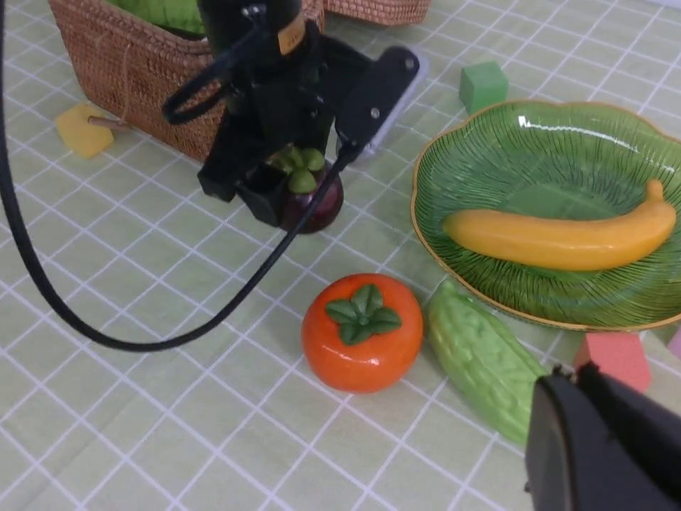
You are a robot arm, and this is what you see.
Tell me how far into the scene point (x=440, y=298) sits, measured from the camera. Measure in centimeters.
about 46.2 cm
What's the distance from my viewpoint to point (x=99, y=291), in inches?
about 20.6 in
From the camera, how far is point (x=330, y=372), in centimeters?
about 42.3 cm
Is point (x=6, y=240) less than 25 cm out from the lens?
nope
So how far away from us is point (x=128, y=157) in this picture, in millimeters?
about 627 mm
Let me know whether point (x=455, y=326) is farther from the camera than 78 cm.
nope
